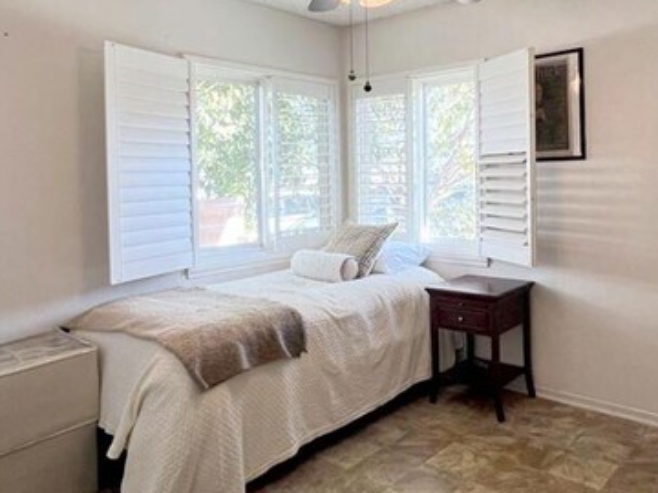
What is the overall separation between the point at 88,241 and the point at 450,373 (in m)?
2.39

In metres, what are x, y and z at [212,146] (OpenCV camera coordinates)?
(-0.72, -0.62, 3.92)

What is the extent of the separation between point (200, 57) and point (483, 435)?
9.18ft

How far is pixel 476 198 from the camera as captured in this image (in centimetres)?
386

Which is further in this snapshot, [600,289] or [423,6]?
[423,6]

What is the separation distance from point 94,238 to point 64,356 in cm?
87

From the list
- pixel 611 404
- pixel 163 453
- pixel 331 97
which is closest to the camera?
pixel 163 453

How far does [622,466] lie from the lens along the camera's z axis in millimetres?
2613

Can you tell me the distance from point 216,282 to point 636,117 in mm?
2706

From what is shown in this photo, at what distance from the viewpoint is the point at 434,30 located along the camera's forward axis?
4083 mm

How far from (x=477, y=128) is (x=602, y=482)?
2.23m

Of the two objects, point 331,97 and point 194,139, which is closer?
point 194,139

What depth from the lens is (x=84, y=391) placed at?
8.93ft

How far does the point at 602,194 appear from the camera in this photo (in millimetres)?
3246

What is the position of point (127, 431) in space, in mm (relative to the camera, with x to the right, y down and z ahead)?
(-820, 770, 2472)

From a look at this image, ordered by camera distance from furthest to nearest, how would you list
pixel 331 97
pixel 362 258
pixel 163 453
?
pixel 331 97, pixel 362 258, pixel 163 453

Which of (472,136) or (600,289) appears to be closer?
(600,289)

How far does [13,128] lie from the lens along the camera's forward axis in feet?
10.2

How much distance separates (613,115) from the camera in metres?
3.19

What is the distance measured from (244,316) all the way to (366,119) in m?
2.31

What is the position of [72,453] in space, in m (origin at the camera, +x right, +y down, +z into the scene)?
(-1.13, 0.93, 2.69)

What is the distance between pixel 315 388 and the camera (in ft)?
9.83

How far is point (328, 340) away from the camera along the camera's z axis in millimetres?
3064
